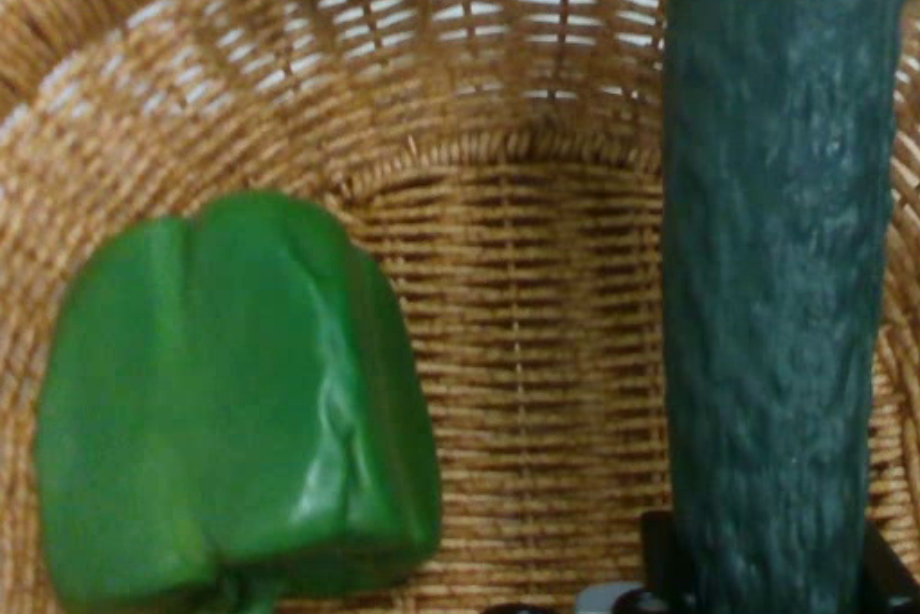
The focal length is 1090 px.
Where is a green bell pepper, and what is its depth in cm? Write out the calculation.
Location: (224, 431)
Opposite edges: (37, 474), (415, 376)
Apparent size = √((415 - 37)² + (474 - 376)²) = 390 px
Real size ≈ 7.3 cm
Depth = focal length × real size / apparent size = 1090 × 7.3 / 390 = 20.4 cm
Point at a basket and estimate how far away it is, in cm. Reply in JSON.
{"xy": [524, 269], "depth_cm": 25.6}
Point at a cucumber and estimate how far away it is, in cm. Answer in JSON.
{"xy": [780, 305], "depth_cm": 14.1}
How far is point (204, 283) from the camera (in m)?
0.199
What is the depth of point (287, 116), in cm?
25.5
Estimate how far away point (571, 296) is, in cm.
25.3
